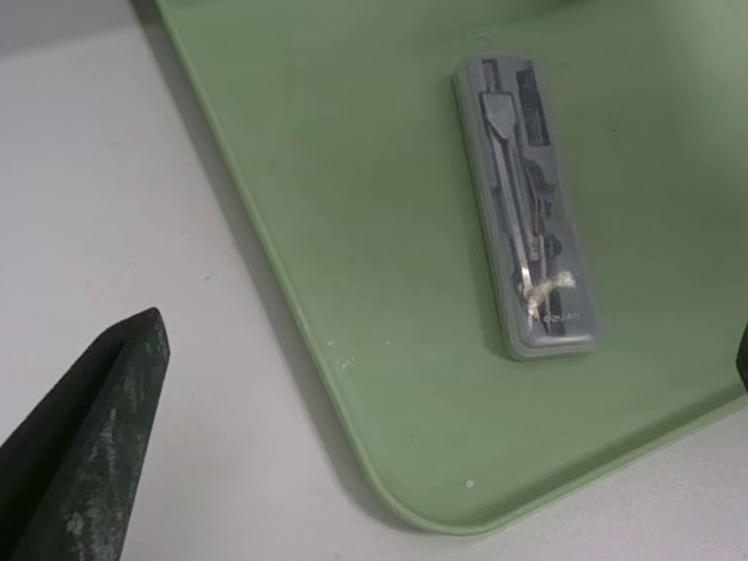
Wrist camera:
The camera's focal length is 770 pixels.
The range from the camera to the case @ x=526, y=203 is 0.287 m.
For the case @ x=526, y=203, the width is 0.035 m.
